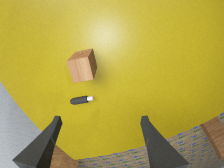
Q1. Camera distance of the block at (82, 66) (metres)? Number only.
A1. 0.196

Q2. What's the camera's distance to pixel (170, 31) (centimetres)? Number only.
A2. 21.6

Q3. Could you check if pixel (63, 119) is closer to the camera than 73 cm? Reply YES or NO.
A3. YES

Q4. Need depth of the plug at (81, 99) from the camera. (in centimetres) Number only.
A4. 27.7

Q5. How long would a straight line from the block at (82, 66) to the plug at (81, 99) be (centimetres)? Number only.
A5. 10.4

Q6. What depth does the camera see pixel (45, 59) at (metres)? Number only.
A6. 0.245

